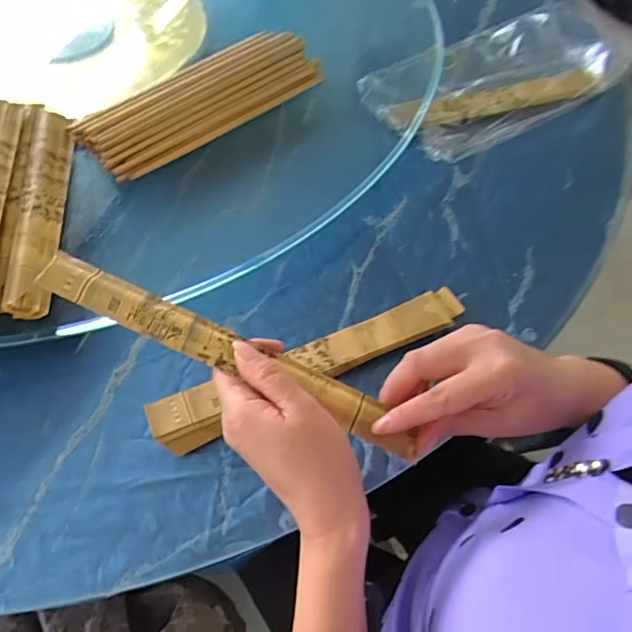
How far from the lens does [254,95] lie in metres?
0.58

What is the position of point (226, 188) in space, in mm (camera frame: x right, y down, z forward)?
(-94, -133, 551)

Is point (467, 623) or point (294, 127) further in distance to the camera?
point (294, 127)

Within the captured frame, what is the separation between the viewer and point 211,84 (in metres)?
0.56

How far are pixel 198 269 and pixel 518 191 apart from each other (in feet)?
1.14

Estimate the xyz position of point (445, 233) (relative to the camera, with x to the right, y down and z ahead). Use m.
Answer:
(0.130, -0.083, 0.536)

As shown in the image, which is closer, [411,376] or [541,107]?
[411,376]

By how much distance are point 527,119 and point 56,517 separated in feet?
2.04

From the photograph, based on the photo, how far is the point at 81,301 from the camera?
0.33 meters

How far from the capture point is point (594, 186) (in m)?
0.57

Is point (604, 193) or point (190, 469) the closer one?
point (190, 469)

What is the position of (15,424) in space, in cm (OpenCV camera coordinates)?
(-24.7, 8.9, 41.6)

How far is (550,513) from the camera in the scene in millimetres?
275

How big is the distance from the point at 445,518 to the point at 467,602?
0.25 metres

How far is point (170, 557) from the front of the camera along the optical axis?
1.192ft

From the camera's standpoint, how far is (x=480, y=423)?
32.4cm

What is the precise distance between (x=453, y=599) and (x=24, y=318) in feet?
1.25

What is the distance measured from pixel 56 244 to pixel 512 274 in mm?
427

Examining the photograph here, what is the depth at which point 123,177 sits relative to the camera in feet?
1.70

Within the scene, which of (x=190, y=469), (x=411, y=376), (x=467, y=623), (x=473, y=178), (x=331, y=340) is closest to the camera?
(x=467, y=623)

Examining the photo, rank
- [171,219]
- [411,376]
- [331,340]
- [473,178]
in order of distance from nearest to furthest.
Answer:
[411,376] < [331,340] < [171,219] < [473,178]

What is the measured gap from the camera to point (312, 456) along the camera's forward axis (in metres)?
0.28

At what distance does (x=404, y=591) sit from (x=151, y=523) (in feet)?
0.83
